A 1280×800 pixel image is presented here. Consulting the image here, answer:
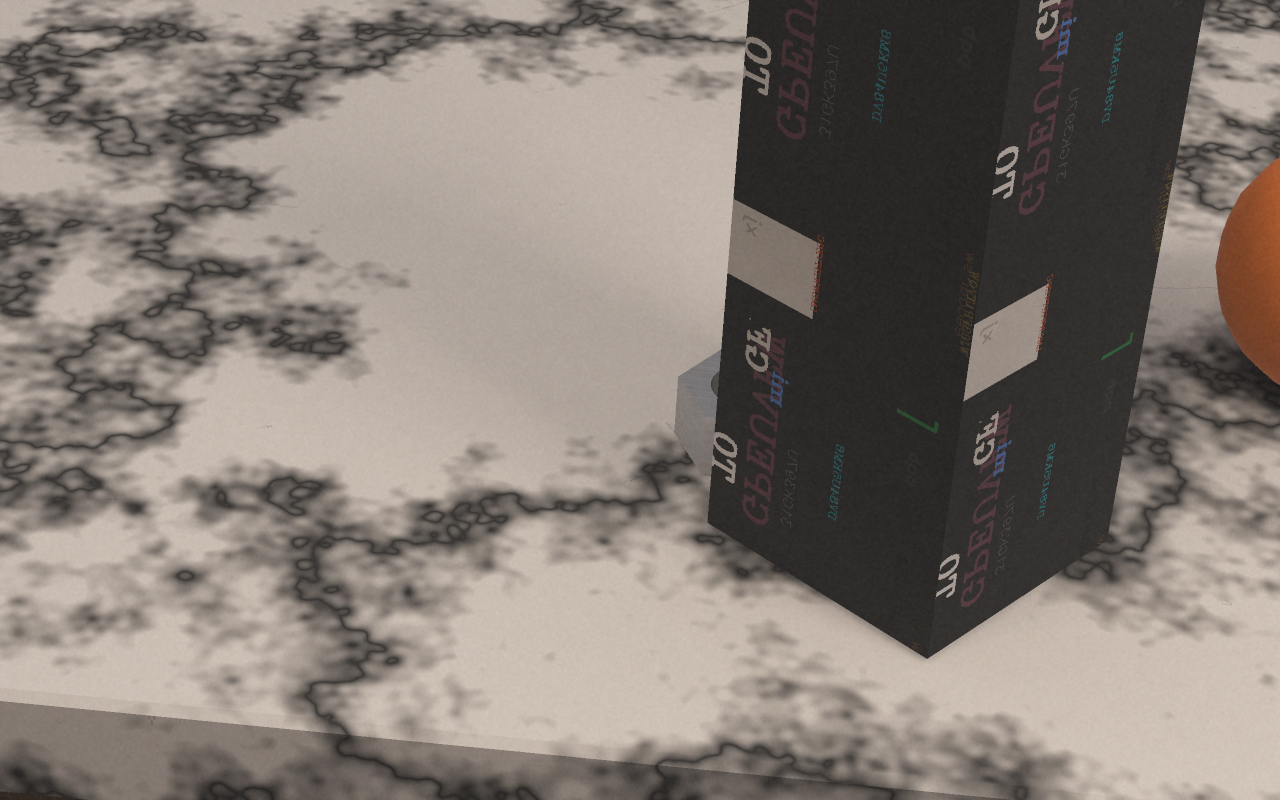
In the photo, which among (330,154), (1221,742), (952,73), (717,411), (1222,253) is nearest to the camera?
(952,73)

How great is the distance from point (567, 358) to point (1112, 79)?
195 millimetres

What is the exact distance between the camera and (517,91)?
824 millimetres

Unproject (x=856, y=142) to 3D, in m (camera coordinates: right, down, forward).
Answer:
(0.045, -0.053, 0.562)

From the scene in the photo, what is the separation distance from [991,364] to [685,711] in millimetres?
100

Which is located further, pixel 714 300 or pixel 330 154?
pixel 330 154

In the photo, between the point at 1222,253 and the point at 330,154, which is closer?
the point at 1222,253

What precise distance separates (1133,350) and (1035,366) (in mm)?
40

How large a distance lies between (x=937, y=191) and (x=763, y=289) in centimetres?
6.2

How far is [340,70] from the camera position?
830mm

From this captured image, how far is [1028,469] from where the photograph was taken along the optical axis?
602mm

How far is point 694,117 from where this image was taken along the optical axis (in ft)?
2.68

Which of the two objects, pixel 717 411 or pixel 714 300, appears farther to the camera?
pixel 714 300

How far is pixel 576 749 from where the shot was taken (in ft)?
1.89

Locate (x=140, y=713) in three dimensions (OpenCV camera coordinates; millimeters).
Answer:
(-107, 67, 581)

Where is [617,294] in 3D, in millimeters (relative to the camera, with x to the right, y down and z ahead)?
(-6, -28, 730)

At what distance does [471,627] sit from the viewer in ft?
2.00

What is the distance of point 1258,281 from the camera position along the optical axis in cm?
67.6

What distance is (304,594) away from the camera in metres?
0.61

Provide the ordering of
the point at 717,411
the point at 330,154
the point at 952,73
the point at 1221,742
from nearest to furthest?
the point at 952,73, the point at 1221,742, the point at 717,411, the point at 330,154

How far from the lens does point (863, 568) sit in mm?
610

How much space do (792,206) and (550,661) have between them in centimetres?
11.3

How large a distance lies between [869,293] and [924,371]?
0.02m
